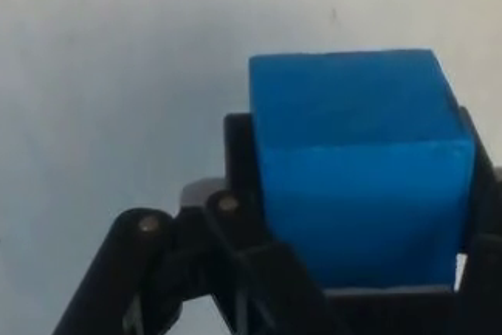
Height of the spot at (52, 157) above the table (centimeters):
0.0
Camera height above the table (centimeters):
33.4
